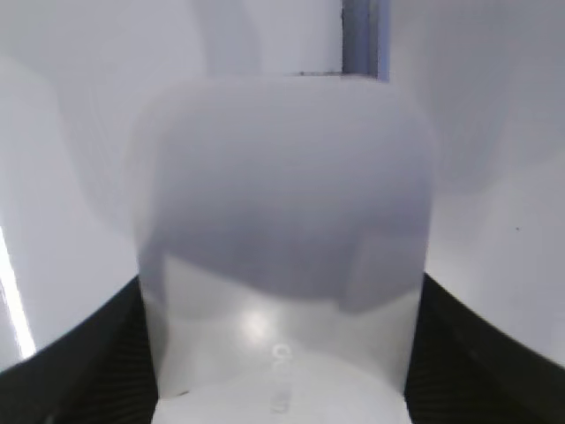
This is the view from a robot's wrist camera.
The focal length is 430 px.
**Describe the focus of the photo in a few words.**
soft and blurry

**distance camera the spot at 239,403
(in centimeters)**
~10.7 cm.

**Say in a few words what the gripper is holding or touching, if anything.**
a pale, smooth, rounded object

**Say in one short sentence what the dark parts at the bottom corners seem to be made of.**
They seem to be made of black plastic or rubber.

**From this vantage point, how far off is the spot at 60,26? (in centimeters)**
~17.3 cm.

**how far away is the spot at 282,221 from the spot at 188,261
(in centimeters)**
~2.3 cm.

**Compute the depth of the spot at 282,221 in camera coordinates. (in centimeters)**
~9.3 cm.

